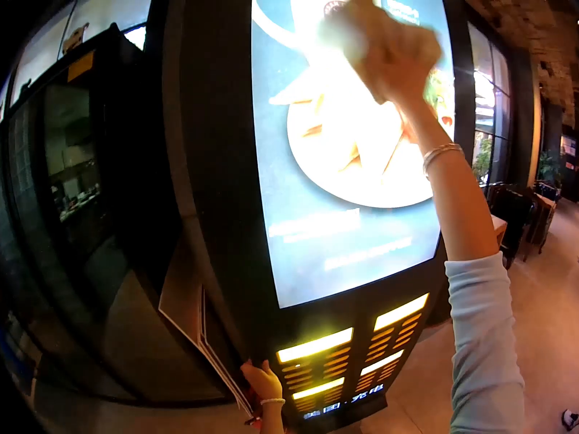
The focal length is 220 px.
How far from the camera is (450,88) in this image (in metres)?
0.29

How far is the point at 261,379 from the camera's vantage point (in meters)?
0.38

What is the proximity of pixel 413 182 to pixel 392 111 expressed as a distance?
0.13m

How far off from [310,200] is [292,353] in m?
0.35

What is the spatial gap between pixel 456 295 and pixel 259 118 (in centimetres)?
29.1

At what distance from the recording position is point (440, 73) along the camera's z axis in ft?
0.91

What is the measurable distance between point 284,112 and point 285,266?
8.87 inches

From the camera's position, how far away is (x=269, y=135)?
26.1cm

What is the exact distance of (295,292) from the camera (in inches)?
14.38

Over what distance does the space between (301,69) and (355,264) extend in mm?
333

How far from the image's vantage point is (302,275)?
14.21 inches

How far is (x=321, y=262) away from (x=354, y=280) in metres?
0.09

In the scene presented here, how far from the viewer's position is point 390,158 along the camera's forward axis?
0.32 meters

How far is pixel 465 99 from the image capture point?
1.012 feet

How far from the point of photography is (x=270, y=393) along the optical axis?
0.38 metres

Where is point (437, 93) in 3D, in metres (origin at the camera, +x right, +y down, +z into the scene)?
(0.262, -0.233, 0.292)

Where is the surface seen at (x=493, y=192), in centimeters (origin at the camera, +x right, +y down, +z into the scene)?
(270.1, -36.4, 202.1)

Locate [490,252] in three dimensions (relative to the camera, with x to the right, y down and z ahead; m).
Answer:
(0.204, 0.036, 0.155)
